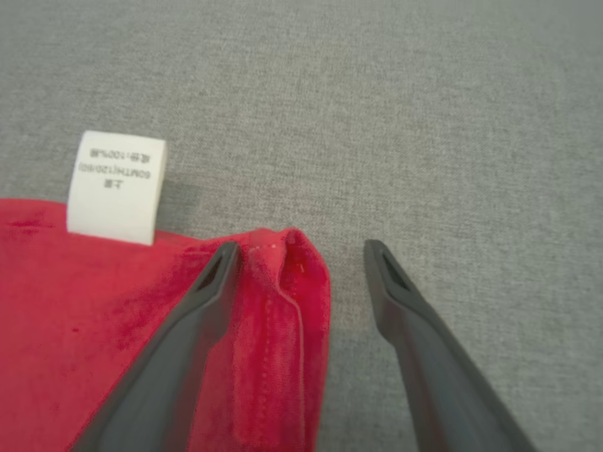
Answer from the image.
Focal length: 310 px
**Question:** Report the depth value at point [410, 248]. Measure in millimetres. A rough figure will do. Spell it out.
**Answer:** One hundred eleven millimetres

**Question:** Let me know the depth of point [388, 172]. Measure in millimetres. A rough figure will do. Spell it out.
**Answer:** One hundred twenty-three millimetres

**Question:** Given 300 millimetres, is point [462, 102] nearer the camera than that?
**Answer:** Yep

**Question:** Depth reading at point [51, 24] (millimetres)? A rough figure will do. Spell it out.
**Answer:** One hundred forty-nine millimetres

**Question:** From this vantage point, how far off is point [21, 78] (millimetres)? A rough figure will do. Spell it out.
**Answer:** One hundred thirty-three millimetres

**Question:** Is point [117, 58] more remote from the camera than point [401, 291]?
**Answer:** Yep

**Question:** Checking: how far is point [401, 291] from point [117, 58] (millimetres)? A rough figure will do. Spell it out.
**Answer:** One hundred sixty-one millimetres

